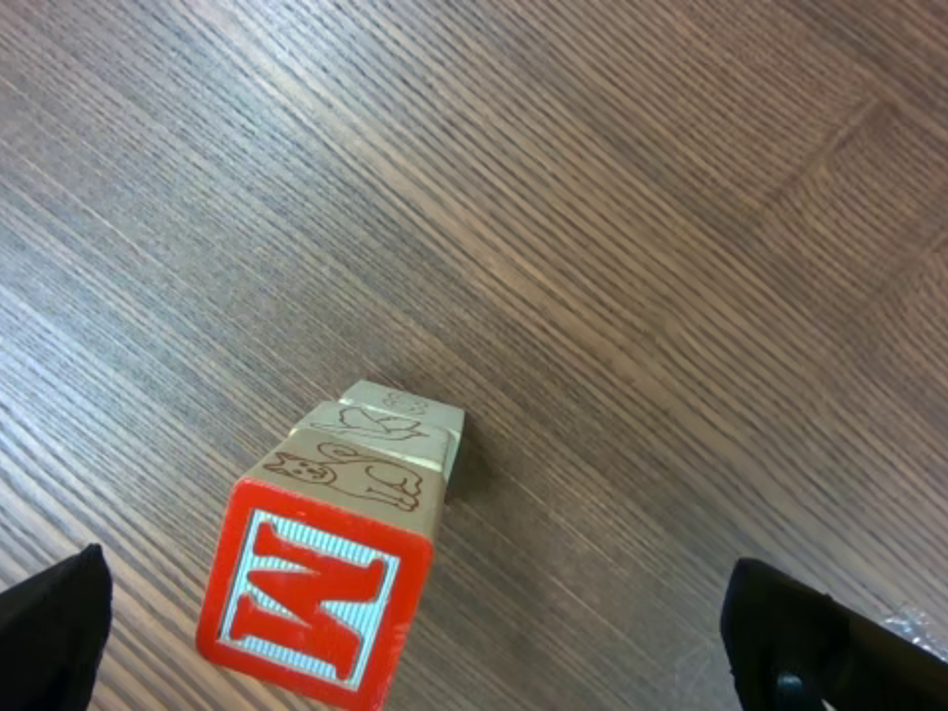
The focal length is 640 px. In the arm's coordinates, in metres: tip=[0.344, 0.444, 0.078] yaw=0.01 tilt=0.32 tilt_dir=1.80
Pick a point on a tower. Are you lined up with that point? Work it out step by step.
Tower: at (334, 534)
Where the gripper would land: (415, 588)
Gap right in the picture ≈ -0.011 m
Gap up in the picture ≈ 0.010 m
Picture right, in the arm's axes = (cos(yaw), sin(yaw)) = (cos(0.01), sin(0.01)) = (1.000, 0.010)
Picture up, in the arm's axes = (-sin(yaw), cos(yaw)) = (-0.010, 1.000)
Move = gap right * picture right + gap up * picture up = -0.011 * (1.000, 0.010) + 0.010 * (-0.010, 1.000) = (-0.011, 0.010) m
Target = tip + move = (0.344, 0.444) + (-0.011, 0.010) = (0.333, 0.454) m
Distance to move = sqrt((-0.011)^2 + 0.010^2) = 0.015 m
Lined up (within 0.02 m)? 0.015 < 0.02, so yes
